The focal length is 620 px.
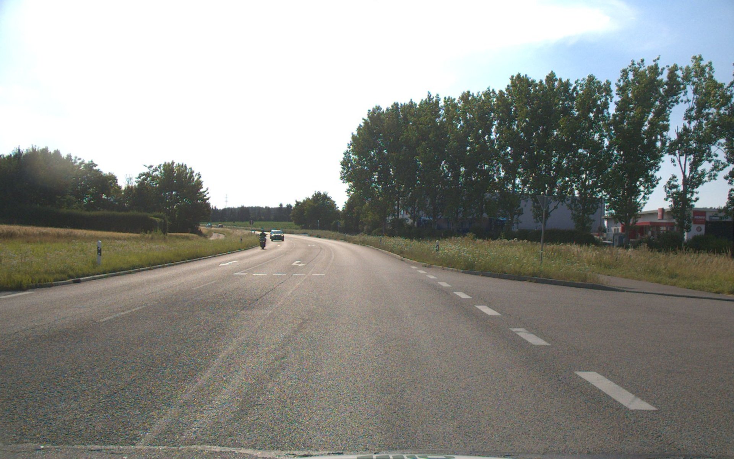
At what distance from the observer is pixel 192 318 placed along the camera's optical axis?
10909 mm

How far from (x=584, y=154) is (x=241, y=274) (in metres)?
46.5

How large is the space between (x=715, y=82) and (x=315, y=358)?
5474cm

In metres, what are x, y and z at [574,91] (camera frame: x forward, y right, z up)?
(68.20, 22.23, 14.07)

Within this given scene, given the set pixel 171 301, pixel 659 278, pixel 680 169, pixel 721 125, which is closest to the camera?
pixel 171 301

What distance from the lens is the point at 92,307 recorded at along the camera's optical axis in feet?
40.8

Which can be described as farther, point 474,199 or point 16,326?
point 474,199

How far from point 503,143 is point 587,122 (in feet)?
37.8

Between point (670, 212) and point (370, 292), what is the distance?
47857 mm

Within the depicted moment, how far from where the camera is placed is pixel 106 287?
1697 centimetres

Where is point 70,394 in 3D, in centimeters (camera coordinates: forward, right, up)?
(585, -287, -152)

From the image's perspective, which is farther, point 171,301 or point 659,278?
point 659,278

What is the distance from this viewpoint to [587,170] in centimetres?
6592

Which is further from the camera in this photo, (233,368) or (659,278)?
(659,278)

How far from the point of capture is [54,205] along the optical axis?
210 feet

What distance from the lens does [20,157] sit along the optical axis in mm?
64896

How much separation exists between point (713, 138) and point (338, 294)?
177 feet

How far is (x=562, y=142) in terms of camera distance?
2435 inches

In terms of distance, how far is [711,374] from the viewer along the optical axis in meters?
6.91

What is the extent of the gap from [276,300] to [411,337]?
17.9ft

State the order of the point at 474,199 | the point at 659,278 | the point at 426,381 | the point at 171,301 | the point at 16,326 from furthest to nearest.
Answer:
1. the point at 474,199
2. the point at 659,278
3. the point at 171,301
4. the point at 16,326
5. the point at 426,381

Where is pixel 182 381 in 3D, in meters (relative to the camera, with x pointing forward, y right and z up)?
(6.40, -1.98, -1.54)

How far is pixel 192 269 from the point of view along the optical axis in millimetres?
25066
